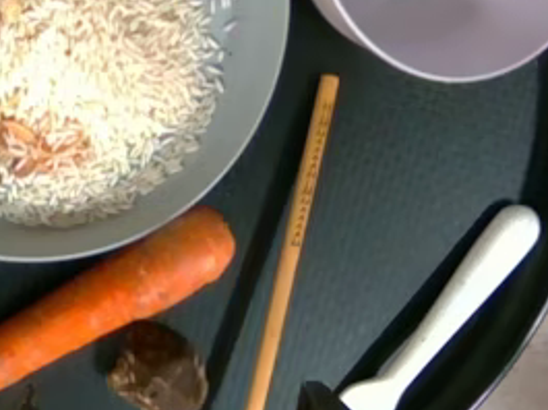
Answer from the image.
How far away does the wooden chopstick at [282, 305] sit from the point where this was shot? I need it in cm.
28.4
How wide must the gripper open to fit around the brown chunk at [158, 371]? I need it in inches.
1.6
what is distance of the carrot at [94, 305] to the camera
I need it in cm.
25.7
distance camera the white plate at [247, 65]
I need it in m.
0.268
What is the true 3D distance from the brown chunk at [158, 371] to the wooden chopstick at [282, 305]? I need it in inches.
2.3
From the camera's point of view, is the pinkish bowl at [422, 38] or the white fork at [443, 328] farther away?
white fork
